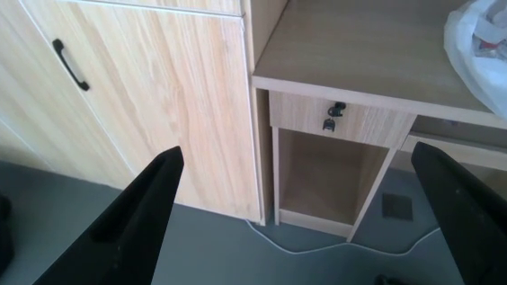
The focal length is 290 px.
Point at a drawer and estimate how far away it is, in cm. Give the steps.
Position in the image: (369, 125)
Opposite edges: (271, 109), (408, 131)
Apparent size = sqrt((408 - 271)^2 + (131 - 109)^2) = 139 px
Real size: about 29.2 cm
Distance = focal length * real size / apparent size = 290 * 29.2 / 139 = 60.9 cm
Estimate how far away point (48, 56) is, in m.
0.656
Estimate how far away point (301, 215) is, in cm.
104.3
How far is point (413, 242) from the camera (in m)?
1.113
